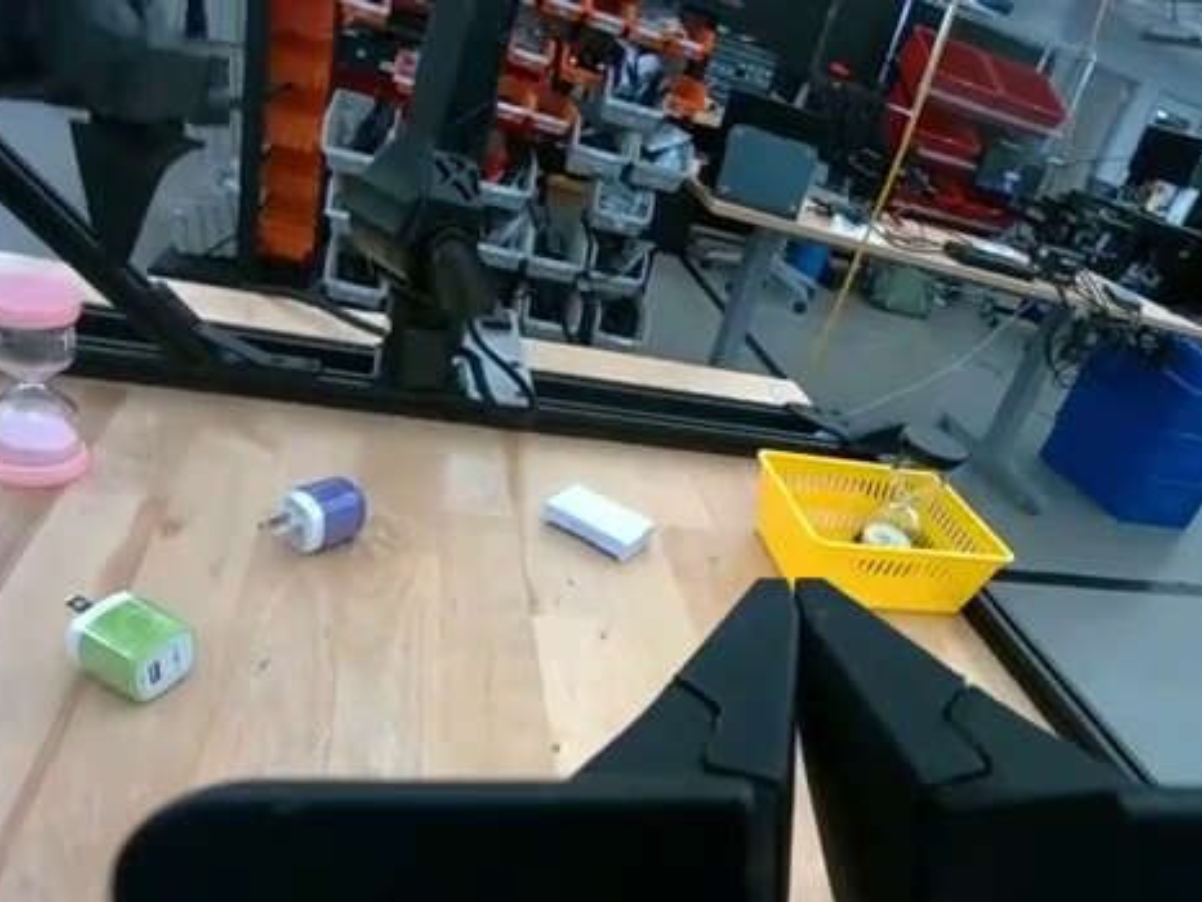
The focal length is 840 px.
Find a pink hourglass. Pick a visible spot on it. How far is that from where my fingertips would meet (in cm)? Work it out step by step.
Where the fingertips would meet: at (787, 609), depth ~ 10.9 cm
Pink hourglass: at (24, 305), depth ~ 38.7 cm
Forward = object depth - fingertip depth = 38.7 - 10.9 = 27.8 cm
Right of the fingertips ~ -33.1 cm
Down from the fingertips ~ -9.5 cm
Straight-line distance = sqrt(forward**2 + right**2 + down**2) = sqrt(27.8**2 + (-33.1)**2 + (-9.5)**2) = 44.3 cm
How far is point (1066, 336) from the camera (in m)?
3.08
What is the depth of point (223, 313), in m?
0.63
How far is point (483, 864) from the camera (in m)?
0.04
